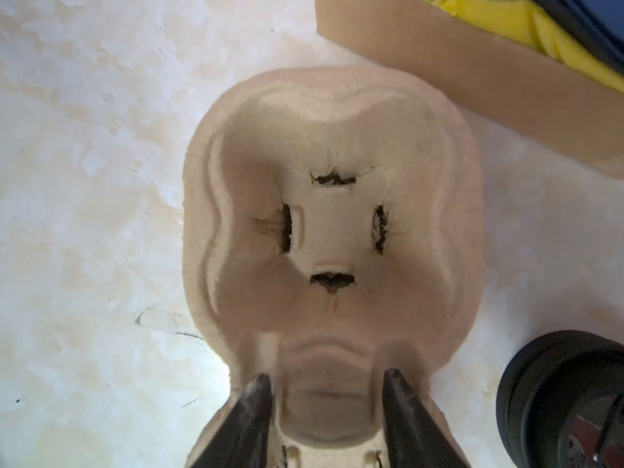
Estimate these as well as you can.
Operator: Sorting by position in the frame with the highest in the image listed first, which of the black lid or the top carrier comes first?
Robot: the top carrier
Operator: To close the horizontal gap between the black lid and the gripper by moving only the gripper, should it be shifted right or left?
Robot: right
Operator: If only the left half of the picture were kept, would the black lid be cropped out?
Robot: yes
